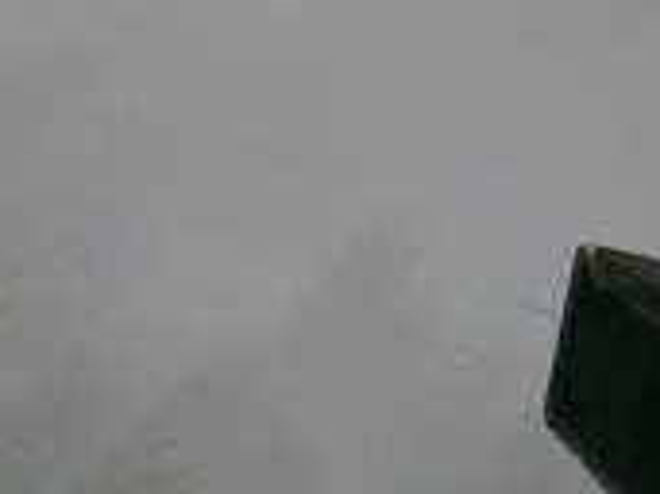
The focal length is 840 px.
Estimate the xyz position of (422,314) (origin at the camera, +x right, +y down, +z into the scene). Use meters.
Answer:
(0.015, 0.012, 0.147)

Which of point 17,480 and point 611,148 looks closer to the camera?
point 17,480

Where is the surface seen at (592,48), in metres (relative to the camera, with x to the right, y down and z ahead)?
(0.050, -0.039, 0.182)

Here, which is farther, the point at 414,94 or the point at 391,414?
the point at 414,94

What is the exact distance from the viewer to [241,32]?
0.548ft

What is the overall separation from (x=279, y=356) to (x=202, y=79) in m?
0.057

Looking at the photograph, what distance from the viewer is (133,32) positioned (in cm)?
16.2

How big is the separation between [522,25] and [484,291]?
2.42 inches

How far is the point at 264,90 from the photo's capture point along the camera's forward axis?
162 millimetres

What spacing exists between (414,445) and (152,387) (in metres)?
0.042

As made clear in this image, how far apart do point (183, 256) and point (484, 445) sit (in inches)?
2.27

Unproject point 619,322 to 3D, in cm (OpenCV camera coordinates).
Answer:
(3.0, 0.8, 9.5)

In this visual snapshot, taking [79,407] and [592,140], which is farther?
[592,140]

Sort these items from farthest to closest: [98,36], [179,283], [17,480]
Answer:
[98,36]
[179,283]
[17,480]

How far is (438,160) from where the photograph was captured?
6.38 inches

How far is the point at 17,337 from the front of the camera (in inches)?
5.08

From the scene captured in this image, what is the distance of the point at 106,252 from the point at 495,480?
0.239 feet

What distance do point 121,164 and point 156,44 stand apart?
2.8 cm

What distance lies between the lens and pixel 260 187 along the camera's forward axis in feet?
0.497

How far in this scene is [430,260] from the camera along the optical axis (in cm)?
15.2

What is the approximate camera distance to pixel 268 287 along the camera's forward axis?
0.143 meters

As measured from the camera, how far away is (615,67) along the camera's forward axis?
181 mm

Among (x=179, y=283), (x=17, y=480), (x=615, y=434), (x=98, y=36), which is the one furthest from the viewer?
(x=98, y=36)
